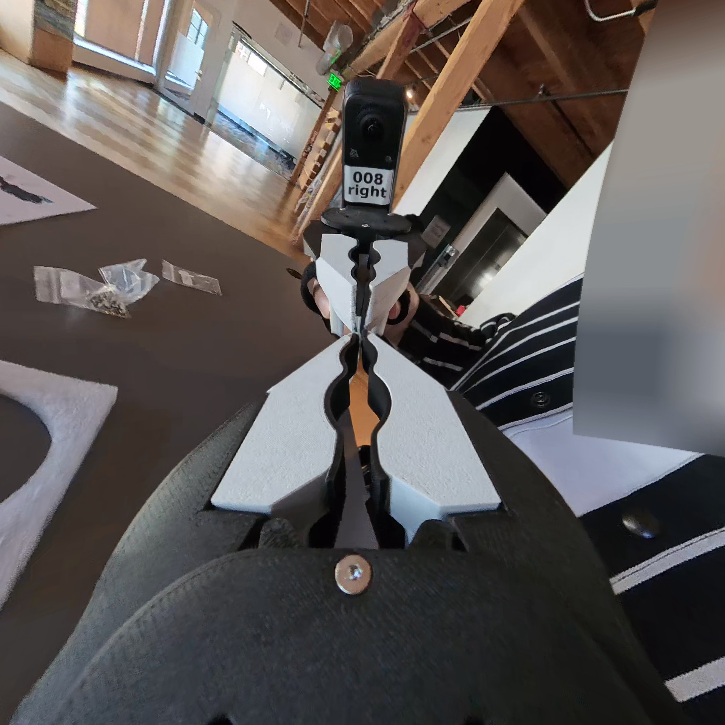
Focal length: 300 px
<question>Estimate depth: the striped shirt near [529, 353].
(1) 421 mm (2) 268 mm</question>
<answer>2</answer>
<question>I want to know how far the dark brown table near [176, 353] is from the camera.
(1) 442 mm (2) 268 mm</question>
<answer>2</answer>
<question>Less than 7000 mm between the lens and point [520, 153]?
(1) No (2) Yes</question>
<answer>2</answer>
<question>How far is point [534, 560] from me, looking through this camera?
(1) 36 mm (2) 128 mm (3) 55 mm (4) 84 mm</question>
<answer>3</answer>
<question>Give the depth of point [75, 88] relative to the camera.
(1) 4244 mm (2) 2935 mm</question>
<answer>1</answer>
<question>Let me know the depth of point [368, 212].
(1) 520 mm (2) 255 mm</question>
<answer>2</answer>
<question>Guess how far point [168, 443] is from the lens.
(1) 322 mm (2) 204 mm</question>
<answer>2</answer>
